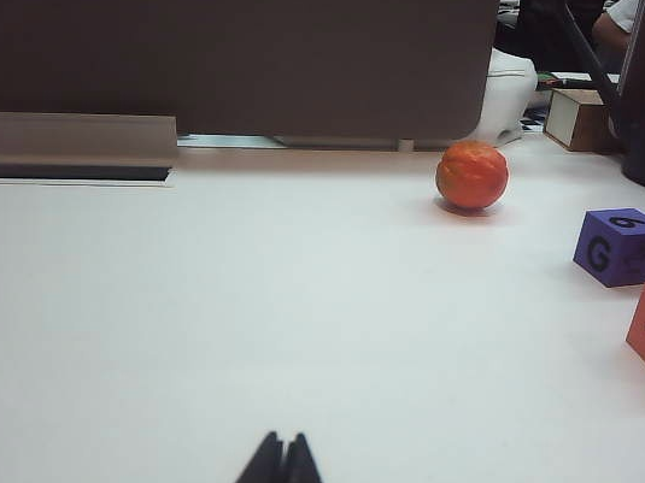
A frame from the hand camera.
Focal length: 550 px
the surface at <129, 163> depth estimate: 71 centimeters.
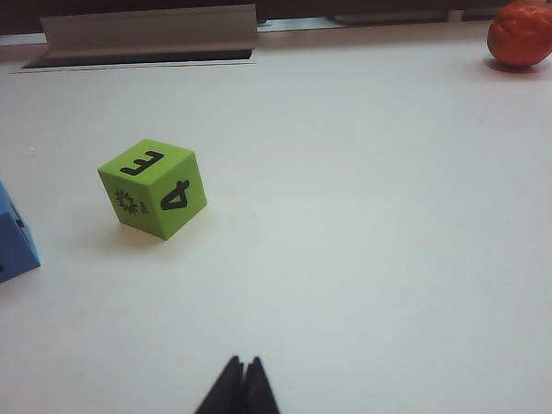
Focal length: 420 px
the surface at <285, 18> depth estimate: 70 centimeters.
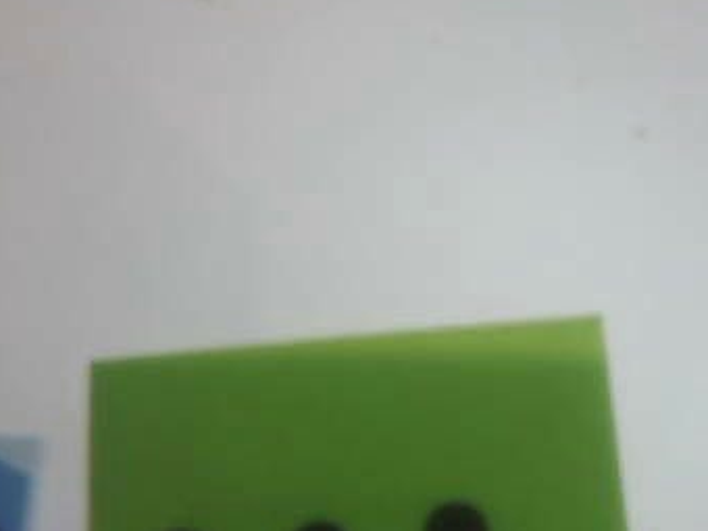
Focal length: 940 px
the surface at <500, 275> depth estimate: 24 centimeters.
